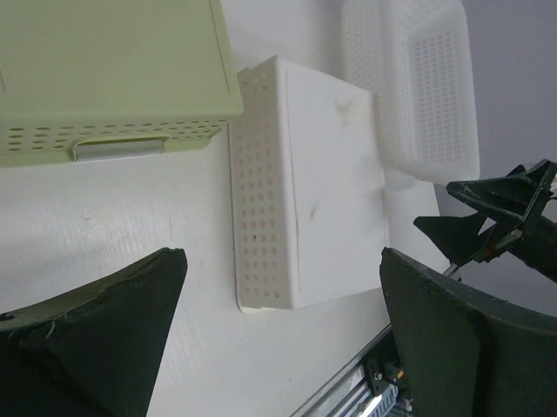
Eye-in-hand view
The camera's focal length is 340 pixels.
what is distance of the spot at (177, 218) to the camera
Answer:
Approx. 35 centimetres
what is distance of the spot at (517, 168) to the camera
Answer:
Approx. 44 centimetres
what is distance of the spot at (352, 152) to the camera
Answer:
Approx. 42 centimetres
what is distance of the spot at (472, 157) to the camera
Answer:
Approx. 61 centimetres
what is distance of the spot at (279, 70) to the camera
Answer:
Approx. 35 centimetres
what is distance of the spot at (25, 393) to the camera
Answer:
Approx. 6 centimetres
